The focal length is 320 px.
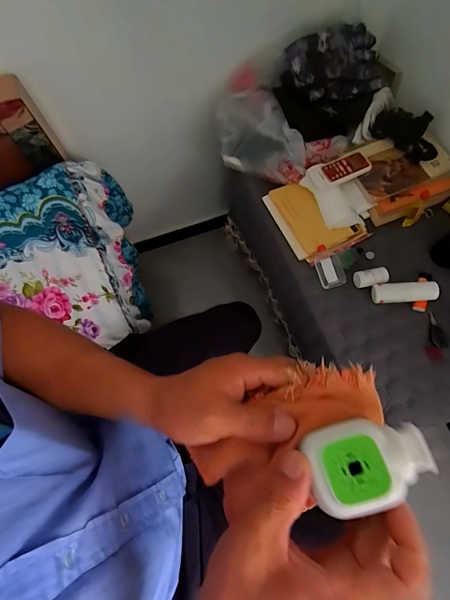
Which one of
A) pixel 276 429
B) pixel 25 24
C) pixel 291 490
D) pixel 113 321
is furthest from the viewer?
pixel 113 321

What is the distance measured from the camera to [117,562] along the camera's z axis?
267mm

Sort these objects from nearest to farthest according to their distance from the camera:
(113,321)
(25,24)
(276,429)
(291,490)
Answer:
1. (291,490)
2. (276,429)
3. (25,24)
4. (113,321)

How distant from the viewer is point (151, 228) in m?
1.225

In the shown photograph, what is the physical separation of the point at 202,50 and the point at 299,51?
0.668 feet

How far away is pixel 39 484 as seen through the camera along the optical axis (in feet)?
0.745

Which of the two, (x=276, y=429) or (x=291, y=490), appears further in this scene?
(x=276, y=429)

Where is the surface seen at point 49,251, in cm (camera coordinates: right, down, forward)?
(-38.1, -10.6, 70.1)

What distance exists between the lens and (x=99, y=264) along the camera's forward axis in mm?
691

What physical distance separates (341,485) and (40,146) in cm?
85.4

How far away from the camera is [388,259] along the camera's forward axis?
697 mm

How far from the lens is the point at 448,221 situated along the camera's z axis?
712 mm

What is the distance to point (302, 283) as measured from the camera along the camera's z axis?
2.357ft

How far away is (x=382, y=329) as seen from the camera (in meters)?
0.638

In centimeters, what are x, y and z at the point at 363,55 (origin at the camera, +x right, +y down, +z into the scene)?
(30.7, -54.3, 71.7)

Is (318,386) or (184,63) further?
(184,63)

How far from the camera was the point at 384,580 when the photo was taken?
6.99 inches

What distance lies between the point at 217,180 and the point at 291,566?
3.461ft

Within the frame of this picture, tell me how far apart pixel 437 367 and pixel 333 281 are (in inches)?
9.80

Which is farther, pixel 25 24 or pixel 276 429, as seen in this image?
pixel 25 24

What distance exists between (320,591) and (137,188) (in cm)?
106.0

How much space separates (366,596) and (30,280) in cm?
74.7

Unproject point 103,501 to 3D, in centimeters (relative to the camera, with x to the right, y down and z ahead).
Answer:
(-10.3, 17.1, 27.5)
